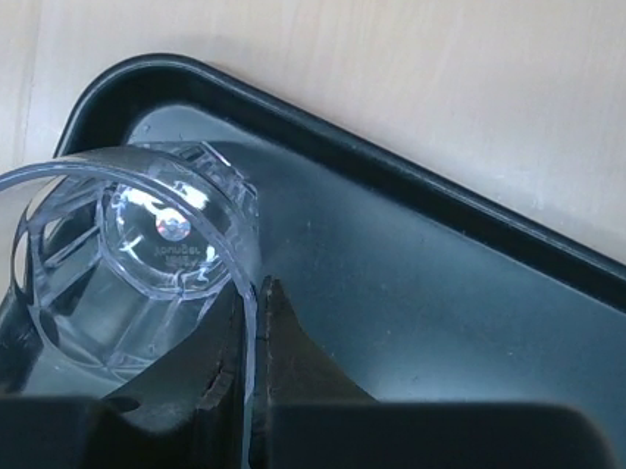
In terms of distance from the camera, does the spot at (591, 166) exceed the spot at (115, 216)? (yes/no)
yes
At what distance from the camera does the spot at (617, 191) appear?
roughly 23.7cm
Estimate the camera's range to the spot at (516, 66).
roughly 23.0cm
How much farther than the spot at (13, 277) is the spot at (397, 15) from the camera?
roughly 5.2cm
